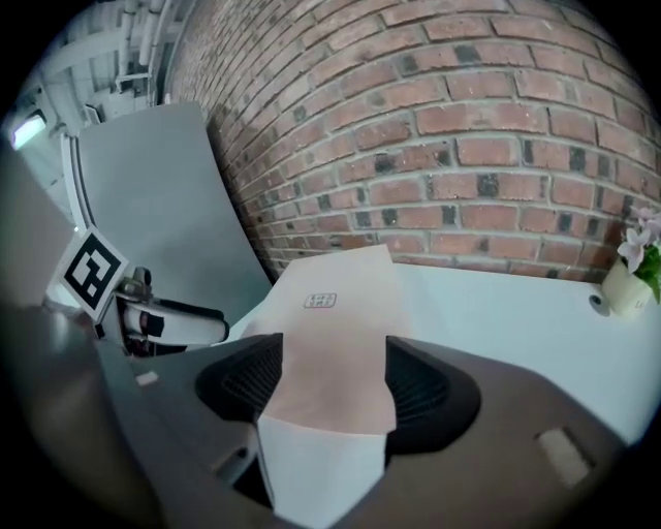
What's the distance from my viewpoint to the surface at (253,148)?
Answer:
About 41.4 cm.
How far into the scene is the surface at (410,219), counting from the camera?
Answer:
It's roughly 29.7 cm from the lens.
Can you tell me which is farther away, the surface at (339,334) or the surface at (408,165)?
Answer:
That would be the surface at (408,165).
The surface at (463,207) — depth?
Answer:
Maybe 22.5 cm.
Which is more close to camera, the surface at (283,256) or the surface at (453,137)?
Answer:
It's the surface at (453,137).
